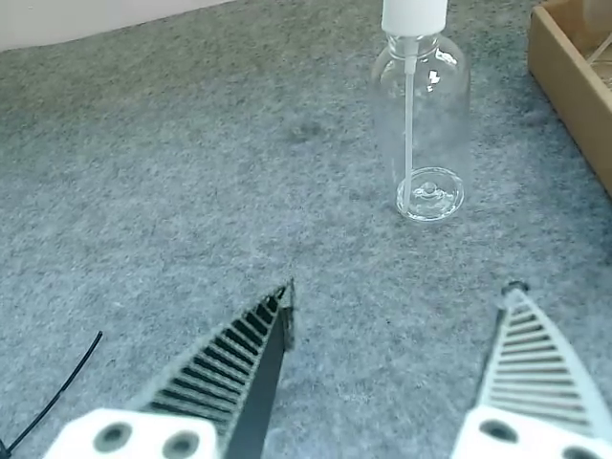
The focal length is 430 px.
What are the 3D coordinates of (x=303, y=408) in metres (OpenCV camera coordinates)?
(-0.001, 0.083, 0.199)

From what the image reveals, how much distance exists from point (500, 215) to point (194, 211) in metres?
0.19

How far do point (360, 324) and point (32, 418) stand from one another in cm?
18.7

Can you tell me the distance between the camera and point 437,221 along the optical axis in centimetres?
23.3

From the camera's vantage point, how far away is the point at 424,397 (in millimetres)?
188

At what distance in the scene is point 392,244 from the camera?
23.3 centimetres

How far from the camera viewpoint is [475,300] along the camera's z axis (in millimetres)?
204

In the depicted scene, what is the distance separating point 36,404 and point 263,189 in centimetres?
17.8

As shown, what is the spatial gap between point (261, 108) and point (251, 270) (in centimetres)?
13.9

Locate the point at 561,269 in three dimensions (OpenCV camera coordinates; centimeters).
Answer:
(11.9, 1.9, 20.1)

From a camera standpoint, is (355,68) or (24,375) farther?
(355,68)

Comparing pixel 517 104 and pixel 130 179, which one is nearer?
pixel 517 104

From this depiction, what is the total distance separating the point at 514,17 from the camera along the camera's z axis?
30.4 centimetres

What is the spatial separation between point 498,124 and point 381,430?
0.601ft

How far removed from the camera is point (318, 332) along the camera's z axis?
0.711 ft

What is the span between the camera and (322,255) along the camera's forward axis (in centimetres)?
24.1

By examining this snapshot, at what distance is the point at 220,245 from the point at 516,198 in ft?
0.56

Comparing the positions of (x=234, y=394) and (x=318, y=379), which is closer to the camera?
(x=234, y=394)

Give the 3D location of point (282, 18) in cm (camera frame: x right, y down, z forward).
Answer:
(-2.0, -18.7, 38.6)

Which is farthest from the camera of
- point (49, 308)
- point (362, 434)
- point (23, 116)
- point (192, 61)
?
point (23, 116)

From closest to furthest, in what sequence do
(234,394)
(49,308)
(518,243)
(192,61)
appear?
(234,394) < (518,243) < (49,308) < (192,61)

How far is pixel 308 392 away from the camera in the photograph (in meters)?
0.20

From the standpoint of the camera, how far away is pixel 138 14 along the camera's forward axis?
0.46 metres
